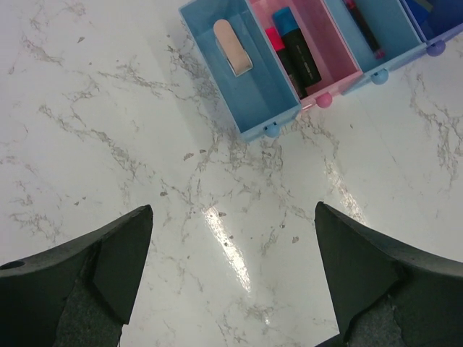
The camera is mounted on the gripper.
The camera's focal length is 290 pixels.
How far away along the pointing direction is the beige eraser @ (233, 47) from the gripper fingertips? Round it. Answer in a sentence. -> For the fingertips to be even with the beige eraser @ (233, 47), the arm must advance 10in.
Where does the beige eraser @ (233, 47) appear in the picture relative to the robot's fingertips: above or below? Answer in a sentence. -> The beige eraser @ (233, 47) appears above the robot's fingertips in the picture.
